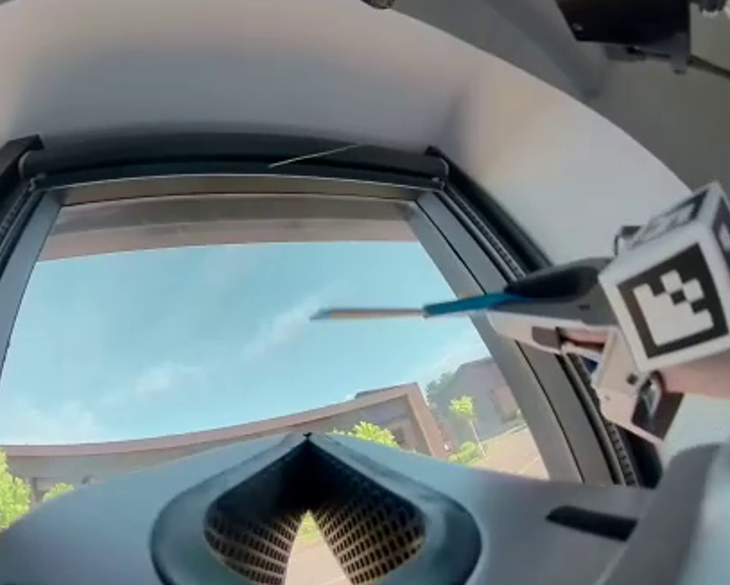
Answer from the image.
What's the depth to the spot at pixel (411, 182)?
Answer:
51.1 cm.
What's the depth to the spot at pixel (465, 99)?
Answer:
48.9 cm.
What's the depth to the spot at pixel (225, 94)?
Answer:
34.2 cm.
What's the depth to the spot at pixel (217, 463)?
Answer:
6.5 cm.
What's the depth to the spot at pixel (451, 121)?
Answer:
52.2 cm.
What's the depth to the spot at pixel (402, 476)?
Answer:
6.9 cm.
